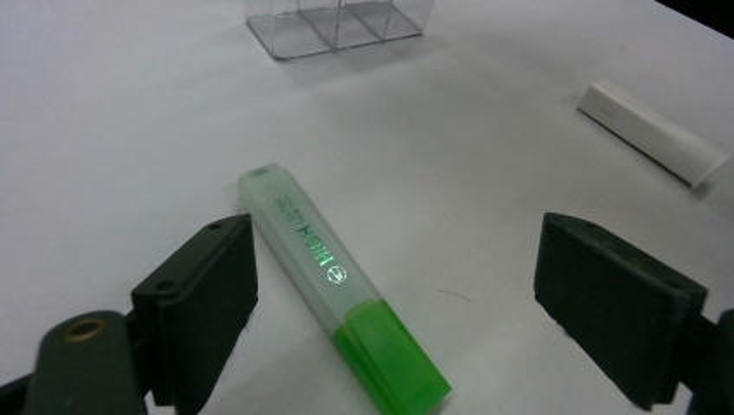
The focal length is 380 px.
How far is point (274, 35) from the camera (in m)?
0.231
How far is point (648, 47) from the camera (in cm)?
35.8
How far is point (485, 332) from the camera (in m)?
0.154
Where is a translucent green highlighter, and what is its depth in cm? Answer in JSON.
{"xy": [404, 383], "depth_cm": 12.4}
